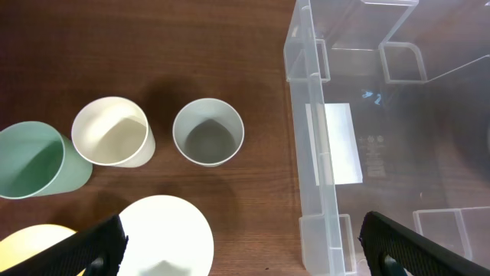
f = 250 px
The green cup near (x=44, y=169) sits 33.2 centimeters from the gripper's fingertips.
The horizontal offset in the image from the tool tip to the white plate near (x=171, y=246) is 9.3 centimeters left.
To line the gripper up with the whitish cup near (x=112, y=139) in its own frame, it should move 17.5 centimeters left and 7.2 centimeters down.
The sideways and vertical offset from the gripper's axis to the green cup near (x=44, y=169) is 25.3 centimeters left and 9.9 centimeters down.
